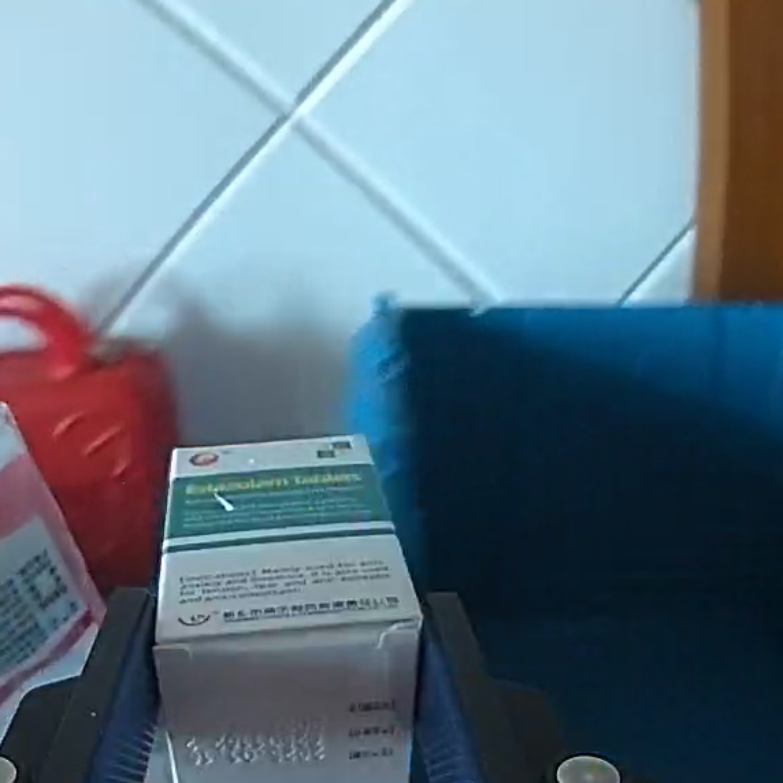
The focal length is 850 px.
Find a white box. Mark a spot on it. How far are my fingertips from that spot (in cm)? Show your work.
Where the fingertips would meet: at (298, 628), depth ≈ 12.9 cm
White box: at (285, 642), depth ≈ 10.7 cm
Ahead = object depth - fingertip depth = 10.7 - 12.9 = -2.2 cm
Right of the fingertips ≈ -0.2 cm
Down from the fingertips ≈ -0.4 cm
Distance = sqrt(ahead^2 + right^2 + down^2) = sqrt((-2.2)^2 + (-0.2)^2 + (-0.4)^2) = 2.2 cm
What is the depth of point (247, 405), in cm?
91.0
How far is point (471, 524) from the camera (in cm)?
69.2
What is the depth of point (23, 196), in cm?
80.6
